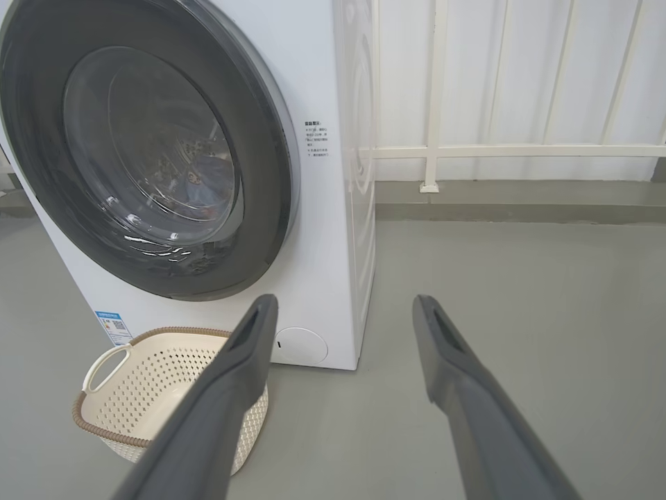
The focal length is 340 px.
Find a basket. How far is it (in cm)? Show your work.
Pixel: (123, 408)
Edge pixels: (98, 435), (178, 327)
Size in pixels = √((178 - 98)² + (435 - 327)²) = 134 px
Real size ≈ 20.9 cm
Depth = focal length · real size / size in pixels = 340 · 20.9 / 134 = 53.0 cm
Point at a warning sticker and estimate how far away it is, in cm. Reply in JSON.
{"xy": [110, 320], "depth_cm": 71.4}
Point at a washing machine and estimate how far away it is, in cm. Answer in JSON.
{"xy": [178, 110], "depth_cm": 49.1}
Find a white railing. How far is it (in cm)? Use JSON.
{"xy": [662, 150], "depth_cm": 104.1}
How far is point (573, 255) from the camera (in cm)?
92.7
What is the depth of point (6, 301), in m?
1.022
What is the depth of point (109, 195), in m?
0.568
